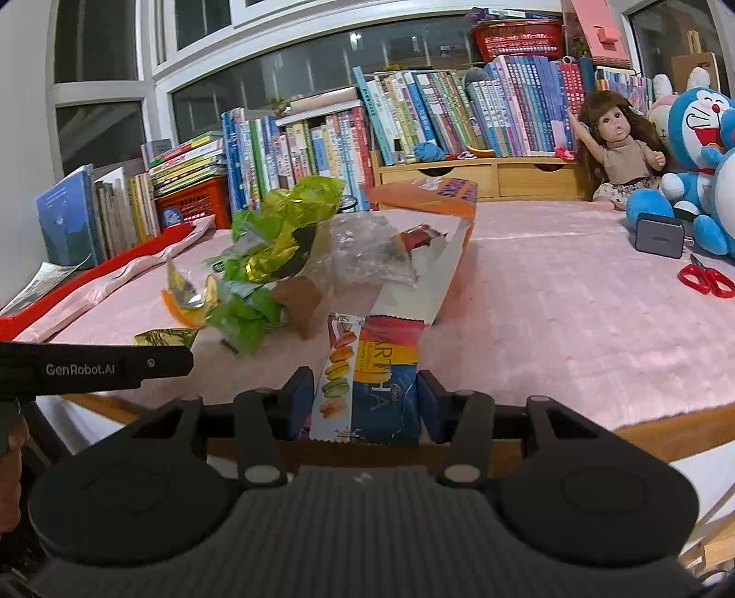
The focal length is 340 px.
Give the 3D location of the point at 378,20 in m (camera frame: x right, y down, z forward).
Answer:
(0.041, -0.740, 0.711)

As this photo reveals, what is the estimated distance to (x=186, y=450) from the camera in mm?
59

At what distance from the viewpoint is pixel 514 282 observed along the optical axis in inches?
11.46

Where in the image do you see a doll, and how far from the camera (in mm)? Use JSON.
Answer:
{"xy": [620, 147], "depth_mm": 459}

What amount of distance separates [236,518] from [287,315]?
229mm

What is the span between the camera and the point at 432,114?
689 millimetres

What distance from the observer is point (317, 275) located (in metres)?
0.289

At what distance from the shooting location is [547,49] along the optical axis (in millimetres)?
537

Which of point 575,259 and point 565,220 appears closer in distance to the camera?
point 575,259

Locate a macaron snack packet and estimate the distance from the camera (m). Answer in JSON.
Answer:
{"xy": [367, 368], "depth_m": 0.138}

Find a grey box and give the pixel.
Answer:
[659,237]

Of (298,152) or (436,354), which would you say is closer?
(436,354)

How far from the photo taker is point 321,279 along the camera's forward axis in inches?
11.37

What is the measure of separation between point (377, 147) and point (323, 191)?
456 mm

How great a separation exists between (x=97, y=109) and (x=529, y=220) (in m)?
1.204

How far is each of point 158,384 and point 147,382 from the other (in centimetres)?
1.3

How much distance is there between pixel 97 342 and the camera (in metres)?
0.309

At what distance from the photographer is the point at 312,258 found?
0.929ft

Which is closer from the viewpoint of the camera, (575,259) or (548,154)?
(575,259)

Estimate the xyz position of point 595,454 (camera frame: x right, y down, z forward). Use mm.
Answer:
(48, 33, 53)

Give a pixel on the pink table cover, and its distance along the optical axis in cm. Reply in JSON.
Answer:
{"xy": [551, 299], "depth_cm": 25.3}
